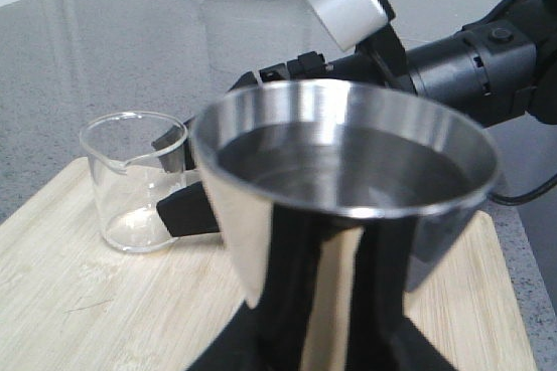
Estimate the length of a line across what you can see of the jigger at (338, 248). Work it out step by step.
Physical size: about 3.7 cm
Endpoints: (240, 277), (475, 208)
Apparent size = sqrt((475 - 240)^2 + (277 - 208)^2) = 245 px
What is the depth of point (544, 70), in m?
0.261
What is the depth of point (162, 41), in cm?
62.0
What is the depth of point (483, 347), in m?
0.233
